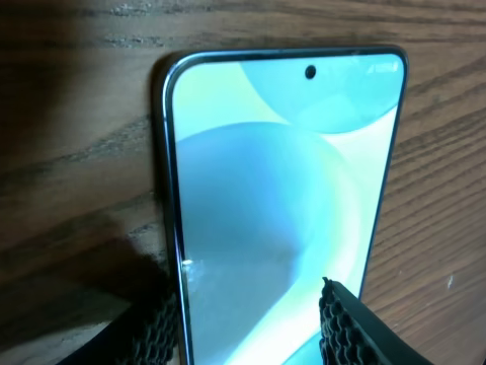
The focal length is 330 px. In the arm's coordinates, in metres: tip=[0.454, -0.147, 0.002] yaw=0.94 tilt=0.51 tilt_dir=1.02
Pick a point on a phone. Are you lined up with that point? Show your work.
Phone: pixel (276, 117)
Where the gripper would land: (232, 295)
Error right in the image ≈ 0.012 m
Error up in the image ≈ 0.052 m
Image right, in the arm's axes = (cos(yaw), sin(yaw)) = (cos(0.94), sin(0.94)) = (0.590, 0.808)
Image up, in the arm's axes = (-sin(yaw), cos(yaw)) = (-0.808, 0.590)
Move = error right * image right + error up * image up = 0.012 * (0.590, 0.808) + 0.052 * (-0.808, 0.590) = (-0.035, 0.040) m
Goal = tip + move = (0.454, -0.147) + (-0.035, 0.040) = (0.419, -0.107) m
Distance to move = sqrt((-0.035)^2 + 0.040^2) = 0.053 m
Lined up (within 0.02 m)? 0.053 >= 0.02, so no
